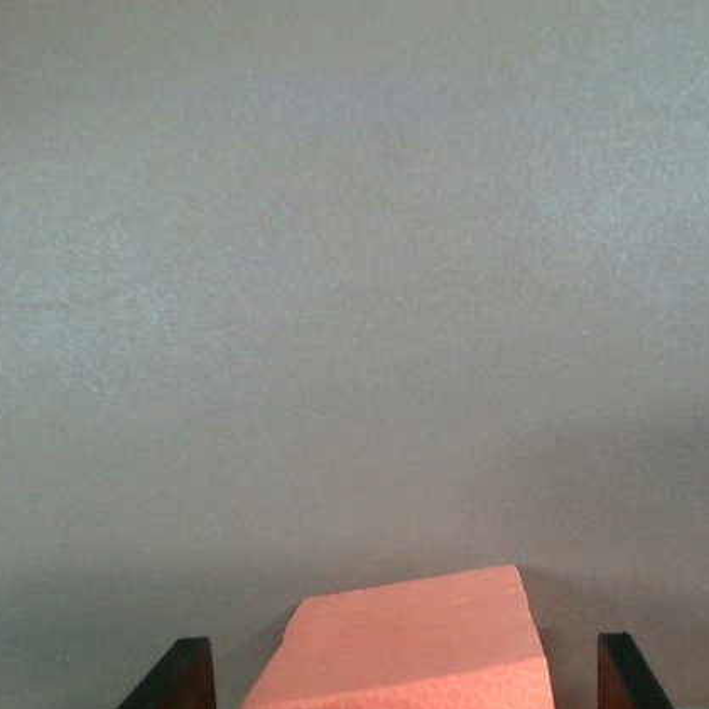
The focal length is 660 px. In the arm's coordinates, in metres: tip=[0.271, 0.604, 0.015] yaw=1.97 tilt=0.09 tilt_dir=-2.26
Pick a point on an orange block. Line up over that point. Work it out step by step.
Orange block: at (404, 696)
Going straight down, the gripper lands at: (408, 645)
Error right in the picture ~ 0.003 m
Error up in the picture ~ 0.008 m, ignoring height (the point only appears below the landing spot because of the viewpoint)
Picture right, in the arm's axes = (cos(yaw), sin(yaw)) = (cos(1.97), sin(1.97)) = (-0.389, 0.921)
Picture up, in the arm's axes = (-sin(yaw), cos(yaw)) = (-0.921, -0.389)
Move = error right * picture right + error up * picture up = 0.003 * (-0.389, 0.921) + 0.008 * (-0.921, -0.389) = (-0.009, 0.000) m
New position = tip + move = (0.271, 0.604) + (-0.009, 0.000) = (0.262, 0.604) m
Distance to move = sqrt((-0.009)**2 + 0.000**2) = 0.009 m
Lined up already (within 0.02 m)? 0.009 < 0.02, so yes
